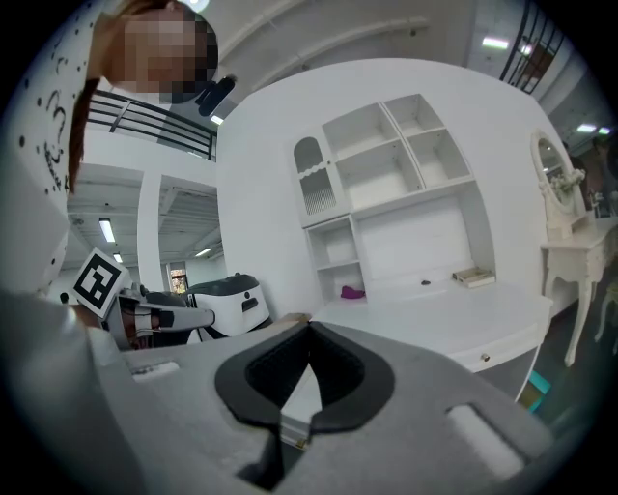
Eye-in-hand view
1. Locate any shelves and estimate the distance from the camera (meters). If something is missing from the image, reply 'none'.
[396, 184], 0.814 metres
